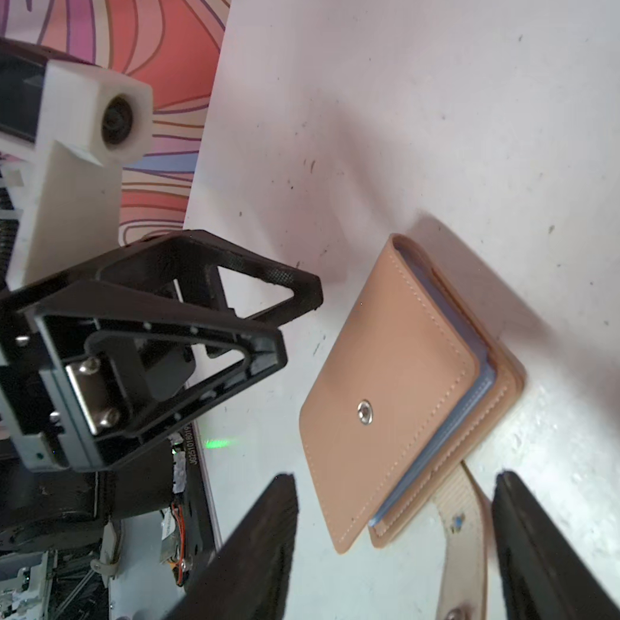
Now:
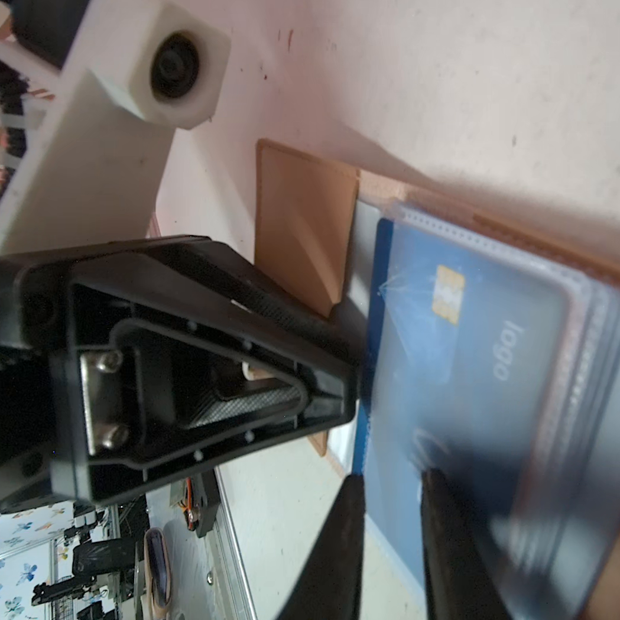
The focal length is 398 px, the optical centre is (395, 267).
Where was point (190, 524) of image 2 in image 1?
[180, 576]
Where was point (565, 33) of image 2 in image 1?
[457, 179]
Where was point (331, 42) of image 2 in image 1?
[341, 171]
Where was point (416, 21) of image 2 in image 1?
[391, 166]
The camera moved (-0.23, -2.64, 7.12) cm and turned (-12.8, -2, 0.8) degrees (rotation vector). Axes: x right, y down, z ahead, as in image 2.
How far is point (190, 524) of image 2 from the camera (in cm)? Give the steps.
Same point in image 1: (180, 576)
Lens distortion: small, but non-square pixels can throw off triangulation
Depth by eye ≈ 34.2 cm
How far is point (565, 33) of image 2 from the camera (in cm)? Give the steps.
Same point in image 1: (457, 179)
Lens distortion: small, but non-square pixels can throw off triangulation
Depth by eye ≈ 7.2 cm
